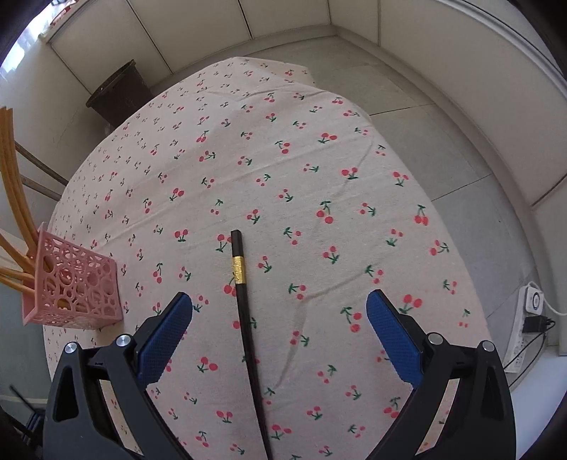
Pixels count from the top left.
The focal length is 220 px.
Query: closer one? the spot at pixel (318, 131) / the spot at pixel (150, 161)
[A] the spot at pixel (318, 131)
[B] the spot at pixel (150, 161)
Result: [A]
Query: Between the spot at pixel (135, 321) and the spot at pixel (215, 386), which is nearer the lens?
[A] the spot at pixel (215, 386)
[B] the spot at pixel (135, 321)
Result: [A]
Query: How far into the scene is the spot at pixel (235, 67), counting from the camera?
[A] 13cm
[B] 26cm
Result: [B]
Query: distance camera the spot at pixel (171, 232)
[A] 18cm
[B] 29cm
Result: [A]
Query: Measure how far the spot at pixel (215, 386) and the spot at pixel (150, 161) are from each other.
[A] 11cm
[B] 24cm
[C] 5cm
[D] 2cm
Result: [B]
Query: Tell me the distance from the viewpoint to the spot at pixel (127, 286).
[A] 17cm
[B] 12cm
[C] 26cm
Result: [A]
